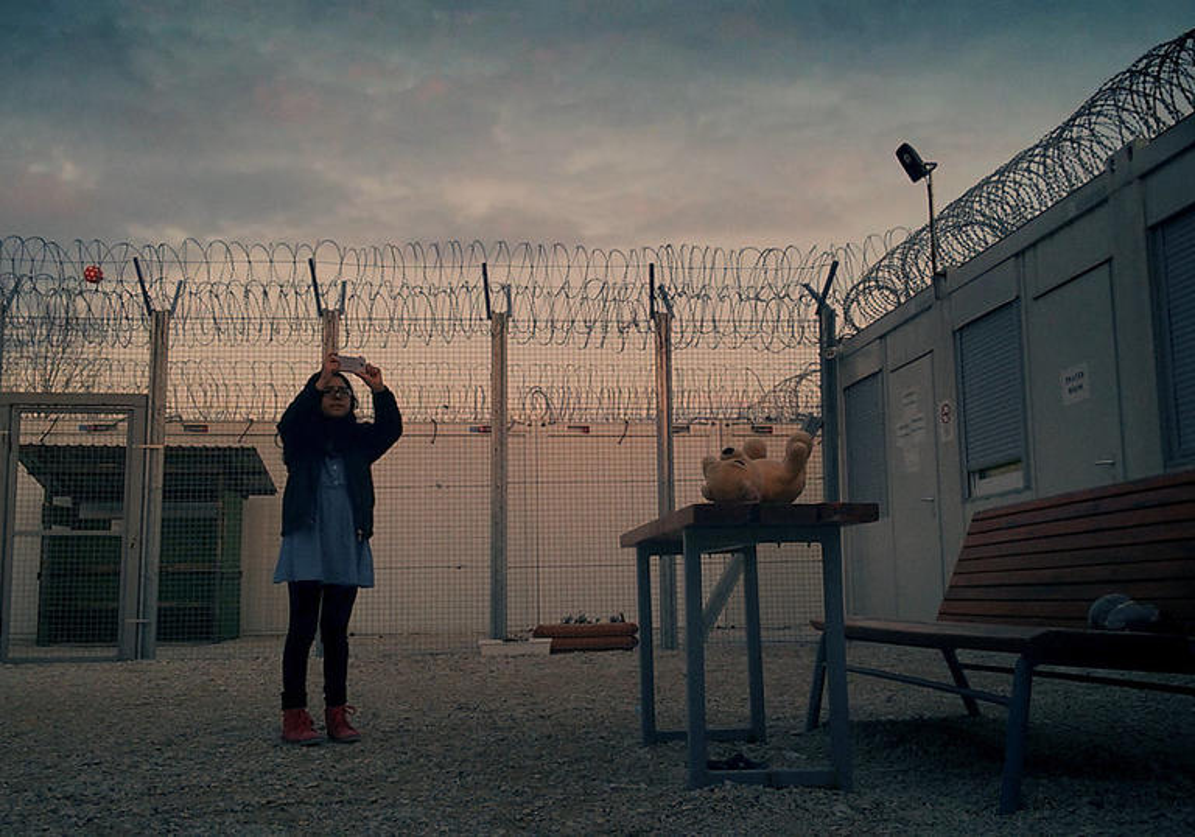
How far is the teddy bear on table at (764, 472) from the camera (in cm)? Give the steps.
Edge pixels: (701, 465), (808, 465)
True size ≈ 37.7 cm
Size in pixels = 808 - 701 = 107 px
Focal length ≈ 1050 px
Depth = focal length · true size / size in pixels = 1050 · 37.7 / 107 = 370.0 cm
